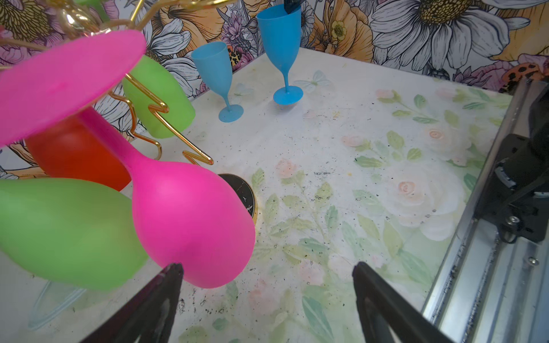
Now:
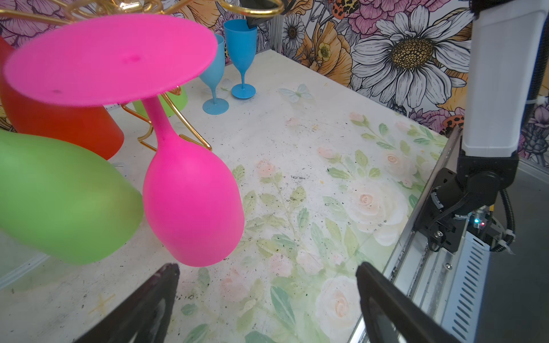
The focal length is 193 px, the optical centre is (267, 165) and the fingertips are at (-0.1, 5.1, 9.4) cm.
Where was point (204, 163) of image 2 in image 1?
[187, 181]
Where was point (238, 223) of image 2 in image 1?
[245, 234]
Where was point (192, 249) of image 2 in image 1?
[192, 269]
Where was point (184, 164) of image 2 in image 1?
[159, 187]
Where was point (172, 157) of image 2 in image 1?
[147, 182]
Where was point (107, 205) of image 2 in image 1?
[116, 234]
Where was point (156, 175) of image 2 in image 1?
[137, 201]
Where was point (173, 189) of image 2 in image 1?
[155, 212]
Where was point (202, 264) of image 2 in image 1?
[213, 285]
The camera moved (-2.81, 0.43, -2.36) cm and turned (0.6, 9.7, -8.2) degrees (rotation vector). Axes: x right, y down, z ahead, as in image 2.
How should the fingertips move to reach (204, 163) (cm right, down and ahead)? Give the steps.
Match in image 1: (187, 181)
Lens distortion: small
With the camera's turn undone = (187, 181) rotated by (-0.6, -9.7, 8.2) degrees = (144, 169)
Disparity in x = 144 − 204 = -60 px
Pixels from centre = 144 − 267 = -123 px
Depth = (focal length × move right − pixels from centre × move ahead) ÷ disparity = (193 × (-2.81) − (-123) × (-2.36)) ÷ (-60) = (-542.33 − 290.28) ÷ (-60) = -832.61 ÷ (-60) = 13.9 cm
Right of the camera = (x − centre x) × depth ÷ focal length = (204 − 267) × 13.9 ÷ 193 = -4.5 cm
Down from the camera = (y − centre y) × depth ÷ focal length = (163 − 165) × 13.9 ÷ 193 = -0.1 cm
Offset = (right, down, depth) − fingertips = (-4.5, -0.1, 13.9) − (-0.1, 5.1, 9.4) = (-4.4, -5.2, 4.5) cm
If I closed now, would that point be between the fingertips? no
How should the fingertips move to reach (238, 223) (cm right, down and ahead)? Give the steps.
Match in image 1: (245, 234)
Lens distortion: small
With the camera's turn undone = (245, 234) rotated by (-0.6, -9.7, 8.2) degrees = (201, 233)
Disparity in x = 201 − 238 = -37 px
Pixels from centre = 201 − 267 = -66 px
Depth = (focal length × move right − pixels from centre × move ahead) ÷ disparity = (193 × (-2.81) − (-66) × (-2.36)) ÷ (-37) = (-542.33 − 155.76) ÷ (-37) = -698.09 ÷ (-37) = 18.9 cm
Right of the camera ≈ -2.9 cm
Down from the camera ≈ 5.4 cm
Offset = (right, down, depth) − fingertips = (-2.9, 5.4, 18.9) − (-0.1, 5.1, 9.4) = (-2.8, 0.3, 9.5) cm
If I closed now, would that point be between the fingertips? no
